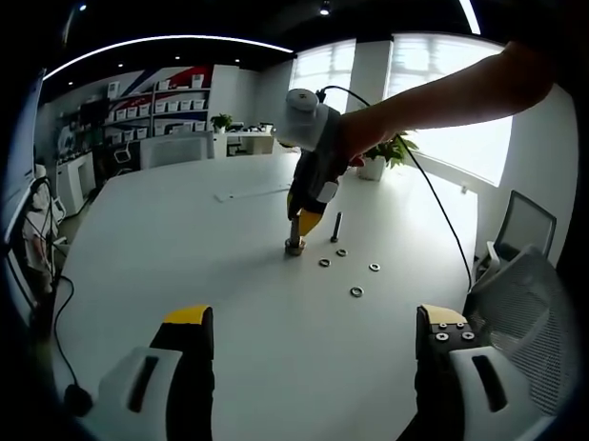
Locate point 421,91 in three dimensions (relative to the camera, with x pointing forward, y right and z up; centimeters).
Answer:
(19.0, 16.7, 17.5)

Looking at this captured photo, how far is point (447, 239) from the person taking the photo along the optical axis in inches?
18.04

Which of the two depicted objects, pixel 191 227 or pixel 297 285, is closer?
pixel 297 285

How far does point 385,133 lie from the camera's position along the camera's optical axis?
0.235 metres

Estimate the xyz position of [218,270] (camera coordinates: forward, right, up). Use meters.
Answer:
(0.292, -0.119, -0.078)

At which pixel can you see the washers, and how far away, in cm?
(357, 292), 27.8 cm

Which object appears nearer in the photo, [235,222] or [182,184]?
[235,222]

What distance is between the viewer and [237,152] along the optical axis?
3427 millimetres

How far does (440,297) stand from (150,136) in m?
5.145

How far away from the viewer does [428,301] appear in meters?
0.259

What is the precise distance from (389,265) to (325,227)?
6.62 inches

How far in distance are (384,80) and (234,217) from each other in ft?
9.625

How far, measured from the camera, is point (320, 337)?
208 millimetres

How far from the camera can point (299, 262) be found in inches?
13.15

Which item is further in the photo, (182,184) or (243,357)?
(182,184)

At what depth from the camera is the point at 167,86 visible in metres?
3.140

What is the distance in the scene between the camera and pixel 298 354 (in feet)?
0.609

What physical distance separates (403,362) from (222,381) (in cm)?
20.4
